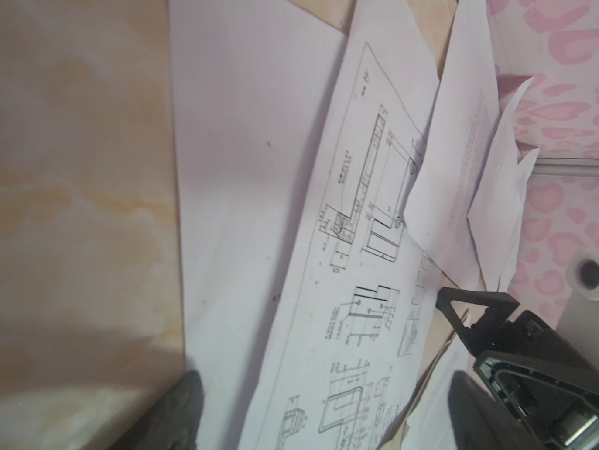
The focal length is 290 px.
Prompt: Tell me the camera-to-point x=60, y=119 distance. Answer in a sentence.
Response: It's 6.8 centimeters away.

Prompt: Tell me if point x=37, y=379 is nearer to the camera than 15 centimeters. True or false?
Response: true

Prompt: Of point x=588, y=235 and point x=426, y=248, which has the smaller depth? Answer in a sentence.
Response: The nearer one is point x=426, y=248.

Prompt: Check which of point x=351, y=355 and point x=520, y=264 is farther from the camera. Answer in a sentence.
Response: That's point x=520, y=264.

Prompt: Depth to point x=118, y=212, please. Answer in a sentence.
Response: I'd estimate 7.9 centimeters.

